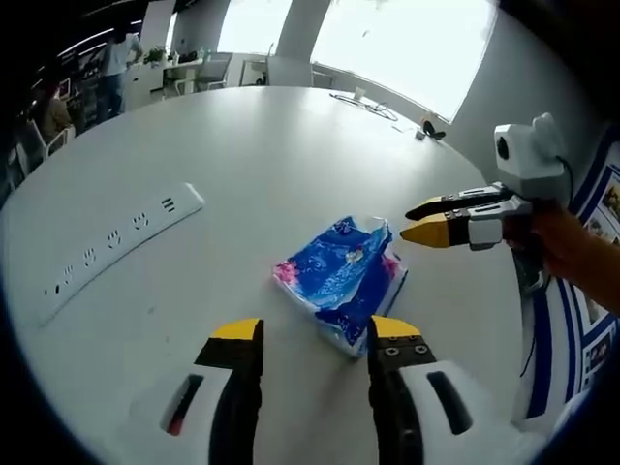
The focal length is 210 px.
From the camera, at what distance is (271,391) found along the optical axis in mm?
115

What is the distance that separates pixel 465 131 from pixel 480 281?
181.0 cm

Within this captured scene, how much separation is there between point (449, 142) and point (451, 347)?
1.962 meters

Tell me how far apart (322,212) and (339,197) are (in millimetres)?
50

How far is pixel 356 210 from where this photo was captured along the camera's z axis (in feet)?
0.938

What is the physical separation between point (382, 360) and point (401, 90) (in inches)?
87.56

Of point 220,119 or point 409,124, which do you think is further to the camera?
point 409,124

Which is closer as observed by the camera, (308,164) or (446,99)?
(308,164)

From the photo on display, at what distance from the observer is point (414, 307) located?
20.1cm

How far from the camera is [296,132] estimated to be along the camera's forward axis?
42.2 centimetres

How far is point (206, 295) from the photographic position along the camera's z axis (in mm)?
151

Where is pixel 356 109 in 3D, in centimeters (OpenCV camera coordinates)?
(19.3, -56.7, 82.5)

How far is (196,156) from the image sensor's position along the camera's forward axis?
0.272 metres

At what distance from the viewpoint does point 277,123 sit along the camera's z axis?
1.424 ft

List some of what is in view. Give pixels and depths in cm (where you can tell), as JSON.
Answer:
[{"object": "white power strip", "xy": [121, 248]}, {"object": "blue tissue pack", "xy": [339, 281], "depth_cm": 17.6}, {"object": "white table", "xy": [242, 156], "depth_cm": 30.1}]

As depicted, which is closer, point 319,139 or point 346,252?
point 346,252

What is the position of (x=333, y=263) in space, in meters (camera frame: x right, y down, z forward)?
(0.018, 0.033, 0.206)

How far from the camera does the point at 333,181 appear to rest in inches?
12.57
